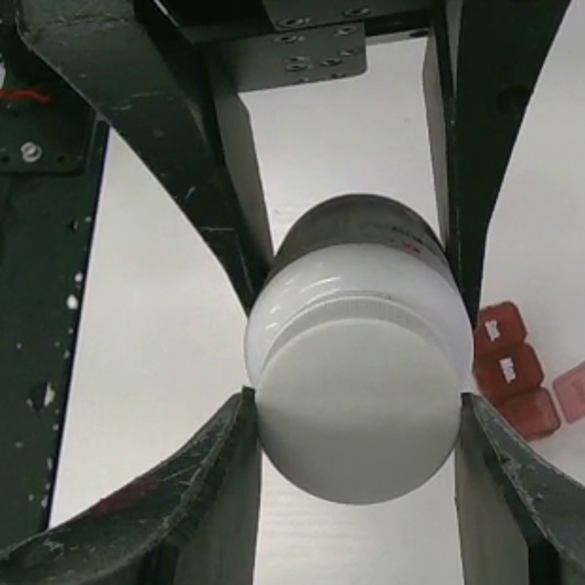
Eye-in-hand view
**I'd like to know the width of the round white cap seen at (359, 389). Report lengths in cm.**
3.8

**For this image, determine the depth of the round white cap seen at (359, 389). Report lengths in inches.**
5.4

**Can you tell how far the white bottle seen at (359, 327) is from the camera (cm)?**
13.4

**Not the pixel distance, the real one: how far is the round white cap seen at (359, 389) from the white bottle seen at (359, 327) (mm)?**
12

